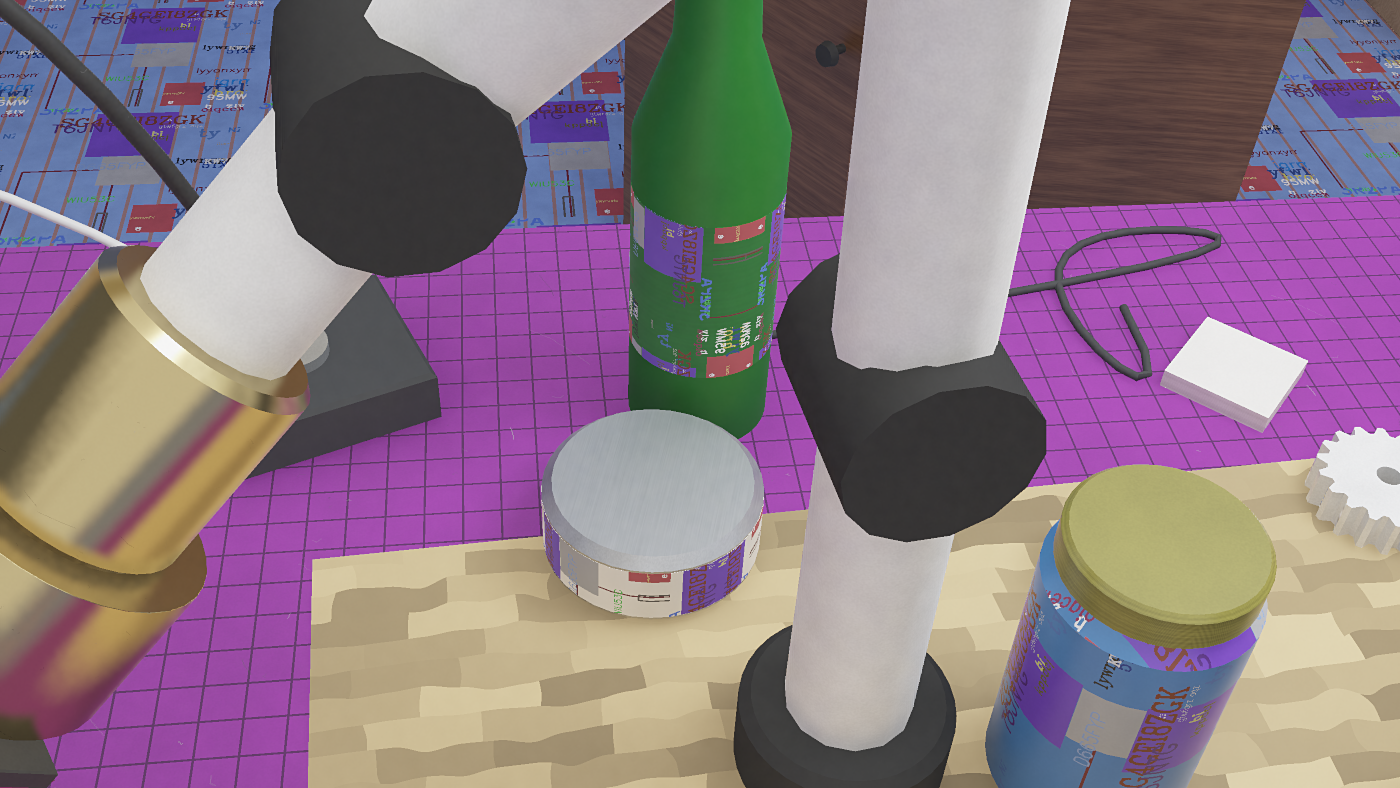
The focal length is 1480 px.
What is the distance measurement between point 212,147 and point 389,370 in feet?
5.932

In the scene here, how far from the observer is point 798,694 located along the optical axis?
47.7 centimetres

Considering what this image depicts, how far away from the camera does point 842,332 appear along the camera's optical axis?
1.232 ft

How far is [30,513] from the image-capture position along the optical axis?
35.1 cm

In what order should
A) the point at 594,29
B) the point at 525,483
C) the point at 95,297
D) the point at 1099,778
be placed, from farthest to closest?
the point at 525,483
the point at 1099,778
the point at 95,297
the point at 594,29

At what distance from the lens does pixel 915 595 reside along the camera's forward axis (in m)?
0.429

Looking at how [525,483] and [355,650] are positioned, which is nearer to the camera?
[355,650]

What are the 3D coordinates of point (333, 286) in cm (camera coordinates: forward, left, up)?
(35.7, 8.8, 2.6)

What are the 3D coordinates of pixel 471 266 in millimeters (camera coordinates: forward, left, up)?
(710, 109, 61)

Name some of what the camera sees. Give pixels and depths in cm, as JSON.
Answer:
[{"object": "tile", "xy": [1234, 374], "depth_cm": 66.2}, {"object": "can", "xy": [651, 513], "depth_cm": 55.0}]

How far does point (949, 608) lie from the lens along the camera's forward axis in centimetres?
56.8

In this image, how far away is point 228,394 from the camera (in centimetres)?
34.9

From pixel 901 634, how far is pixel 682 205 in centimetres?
18.6

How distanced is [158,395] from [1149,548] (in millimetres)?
274

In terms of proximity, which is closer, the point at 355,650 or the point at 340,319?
the point at 355,650

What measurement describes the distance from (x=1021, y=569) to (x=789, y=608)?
3.75 inches

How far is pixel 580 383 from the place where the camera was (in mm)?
653

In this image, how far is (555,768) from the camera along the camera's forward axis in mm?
510
